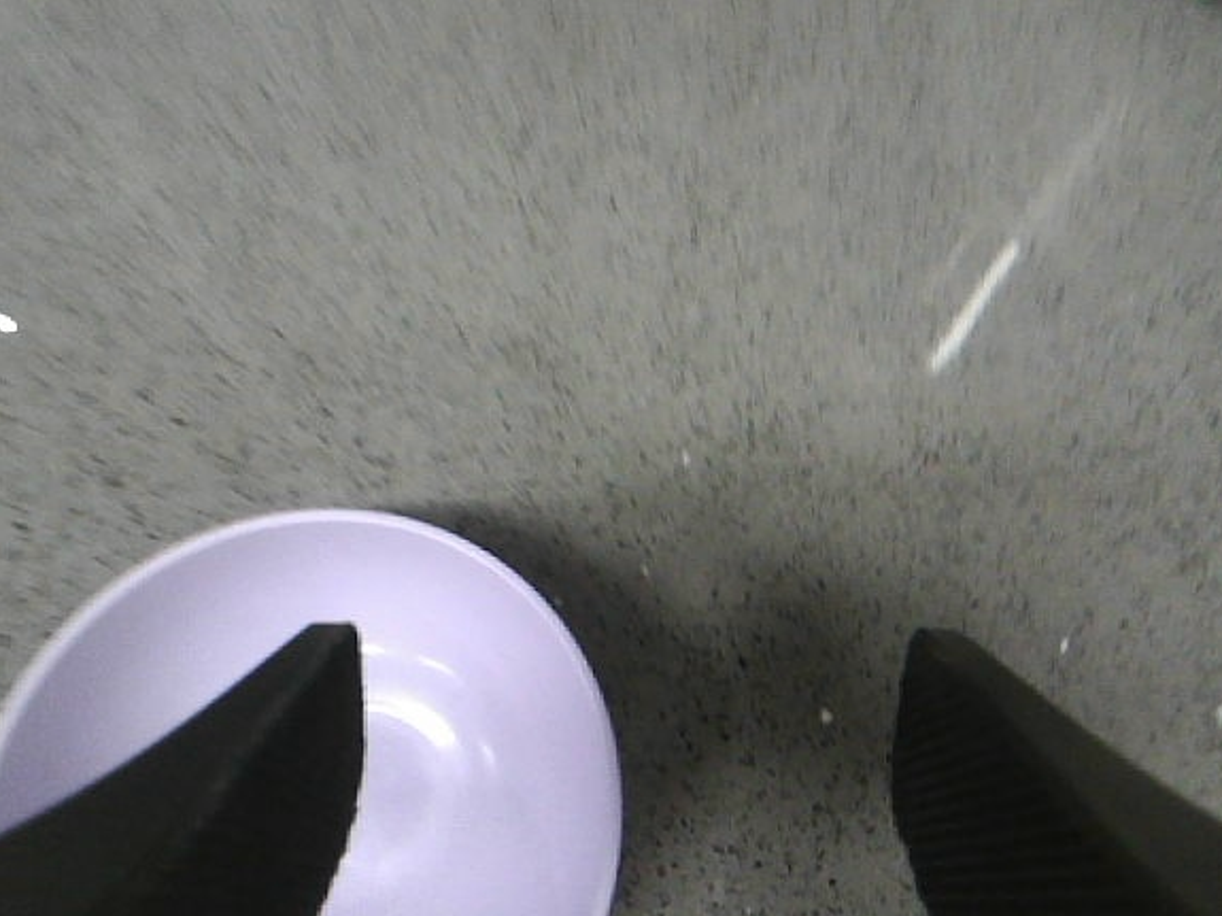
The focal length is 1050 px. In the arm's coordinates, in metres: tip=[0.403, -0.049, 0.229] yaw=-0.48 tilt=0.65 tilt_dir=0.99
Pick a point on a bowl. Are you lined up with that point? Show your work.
Bowl: at (494, 815)
Going straight down, the gripper lands at: (589, 723)
Error right in the image ≈ -0.022 m
Error up in the image ≈ -0.021 m
Image right, in the arm's axes = (cos(yaw), sin(yaw)) = (cos(-0.48), sin(-0.48)) = (0.887, -0.462)
Image up, in the arm's axes = (-sin(yaw), cos(yaw)) = (0.462, 0.887)
Move = error right · image right + error up · image up = -0.022 · (0.887, -0.462) + (-0.021) · (0.462, 0.887) = (-0.029, -0.008) m
New position = tip + move = (0.403, -0.049) + (-0.029, -0.008) = (0.374, -0.057) m
Distance to move = √((-0.029)² + (-0.008)²) = 0.030 m
Lined up (within 0.02 m)? 0.030 ≥ 0.02, so no
